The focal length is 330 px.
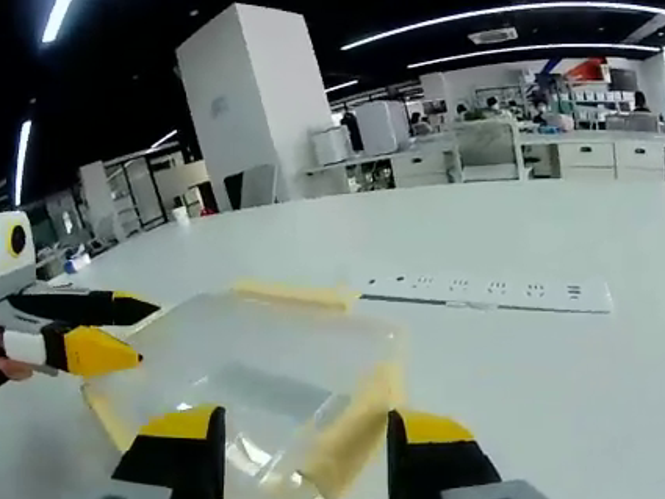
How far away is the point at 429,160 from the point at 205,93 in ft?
7.596

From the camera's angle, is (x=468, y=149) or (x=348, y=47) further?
(x=348, y=47)

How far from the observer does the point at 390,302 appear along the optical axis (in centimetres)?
34.4

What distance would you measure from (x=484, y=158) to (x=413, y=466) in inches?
85.22

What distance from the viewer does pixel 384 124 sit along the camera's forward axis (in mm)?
2319

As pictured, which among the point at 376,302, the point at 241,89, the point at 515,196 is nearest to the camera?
the point at 376,302

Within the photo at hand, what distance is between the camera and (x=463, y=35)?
17.075 feet

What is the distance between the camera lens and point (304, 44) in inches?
124.63

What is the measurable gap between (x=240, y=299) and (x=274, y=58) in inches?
127.60

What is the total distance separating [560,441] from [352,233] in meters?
0.507

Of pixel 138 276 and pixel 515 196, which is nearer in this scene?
pixel 515 196

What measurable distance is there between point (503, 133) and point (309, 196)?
188.3 centimetres

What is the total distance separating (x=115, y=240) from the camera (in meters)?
6.320

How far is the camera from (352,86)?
19.575 feet

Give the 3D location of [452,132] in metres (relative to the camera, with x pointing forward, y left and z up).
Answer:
(1.907, -0.770, 0.747)

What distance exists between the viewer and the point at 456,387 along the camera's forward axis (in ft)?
0.673

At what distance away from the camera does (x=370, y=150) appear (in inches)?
97.72

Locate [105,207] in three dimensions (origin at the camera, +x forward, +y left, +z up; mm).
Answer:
(6205, 5138, 1056)

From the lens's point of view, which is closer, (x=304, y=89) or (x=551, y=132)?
(x=551, y=132)

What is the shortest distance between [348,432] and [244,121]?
3125mm

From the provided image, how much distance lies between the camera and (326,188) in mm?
3308

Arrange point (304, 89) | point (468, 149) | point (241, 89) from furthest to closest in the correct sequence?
point (304, 89), point (241, 89), point (468, 149)

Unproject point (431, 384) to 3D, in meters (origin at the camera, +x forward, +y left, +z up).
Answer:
(0.215, -0.072, -0.095)
